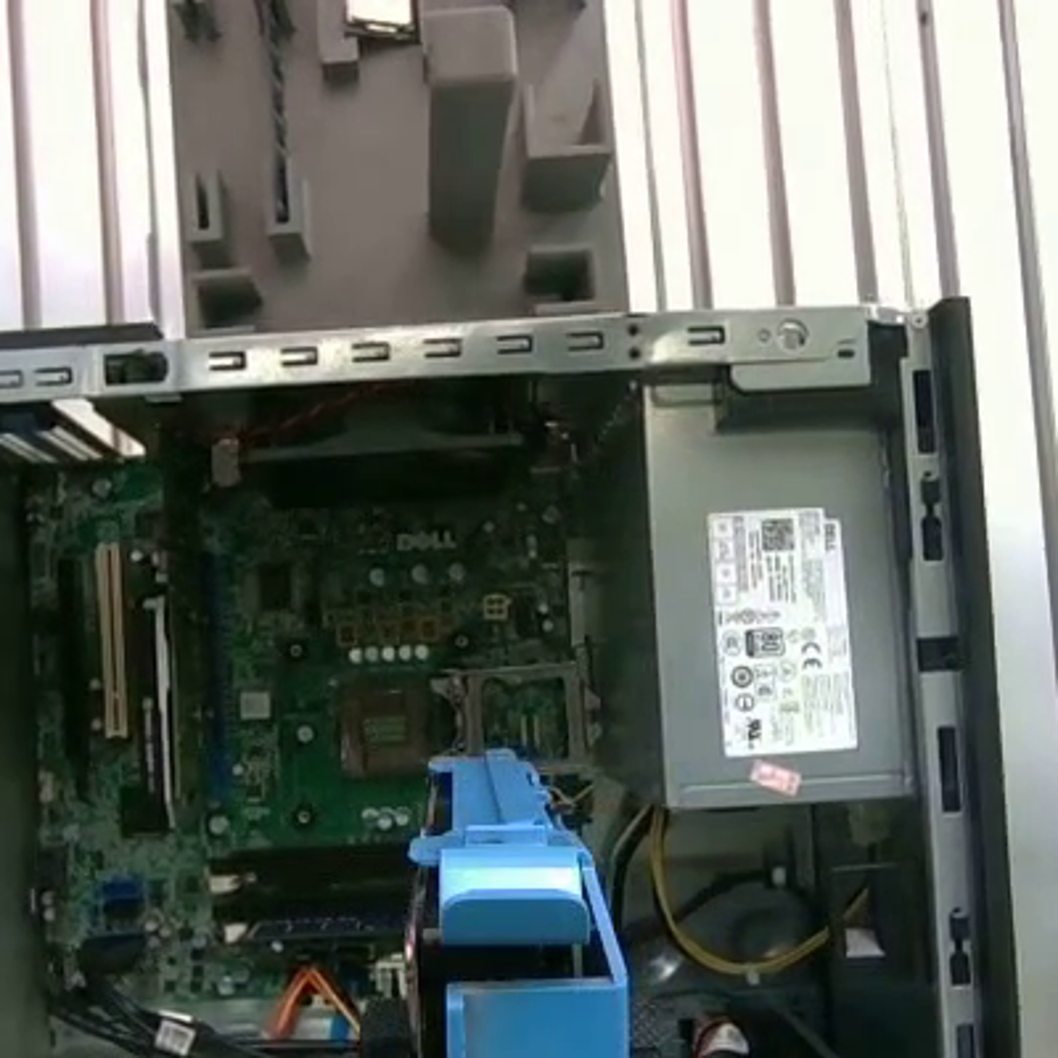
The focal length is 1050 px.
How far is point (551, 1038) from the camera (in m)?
0.119
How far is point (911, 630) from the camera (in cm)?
32.8
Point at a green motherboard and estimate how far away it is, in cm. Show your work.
Position in the image: (260, 667)
Endpoints: (39, 735), (588, 719)
Apparent size = √((588 - 39)² + (735 - 719)²) = 549 px
True size ≈ 24.5 cm
Depth = focal length × true size / apparent size = 1050 × 24.5 / 549 = 46.9 cm
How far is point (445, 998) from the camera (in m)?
0.125
